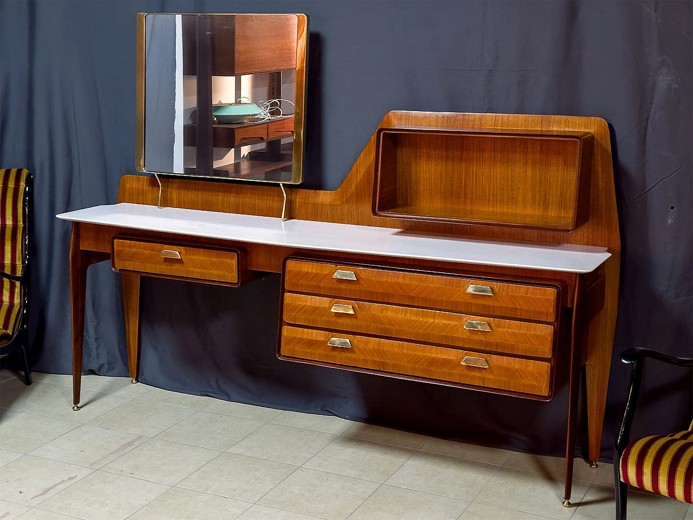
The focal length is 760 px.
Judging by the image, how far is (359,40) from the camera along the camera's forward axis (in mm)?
2811

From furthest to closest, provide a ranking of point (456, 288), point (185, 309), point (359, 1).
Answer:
1. point (185, 309)
2. point (359, 1)
3. point (456, 288)

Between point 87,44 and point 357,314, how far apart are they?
1767mm

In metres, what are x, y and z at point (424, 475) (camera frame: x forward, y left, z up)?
(2.64, -0.27, -0.75)

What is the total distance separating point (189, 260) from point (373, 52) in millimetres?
1015

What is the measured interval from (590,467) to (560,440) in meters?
0.14

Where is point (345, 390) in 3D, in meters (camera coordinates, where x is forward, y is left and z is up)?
(3.10, 0.01, -0.53)

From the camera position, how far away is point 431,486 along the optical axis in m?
2.57

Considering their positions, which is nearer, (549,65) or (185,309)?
(549,65)

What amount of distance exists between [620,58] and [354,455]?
1652mm

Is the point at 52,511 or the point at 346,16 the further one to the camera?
the point at 346,16

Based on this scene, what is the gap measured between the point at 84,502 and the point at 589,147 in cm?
198

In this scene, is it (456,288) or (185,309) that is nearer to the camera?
(456,288)

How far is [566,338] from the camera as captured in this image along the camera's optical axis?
236 centimetres

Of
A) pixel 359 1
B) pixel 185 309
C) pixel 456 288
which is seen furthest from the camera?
pixel 185 309

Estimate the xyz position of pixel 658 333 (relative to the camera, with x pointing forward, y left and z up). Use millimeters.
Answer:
(2605, -1070, -253)

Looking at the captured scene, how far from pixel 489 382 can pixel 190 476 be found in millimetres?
1079

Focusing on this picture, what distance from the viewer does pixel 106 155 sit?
131 inches

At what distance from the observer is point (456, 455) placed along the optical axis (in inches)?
110

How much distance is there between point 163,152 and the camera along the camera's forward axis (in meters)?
3.08

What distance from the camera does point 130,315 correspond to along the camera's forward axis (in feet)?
11.1

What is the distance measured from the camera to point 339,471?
2668mm

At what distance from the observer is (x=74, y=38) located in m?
3.26
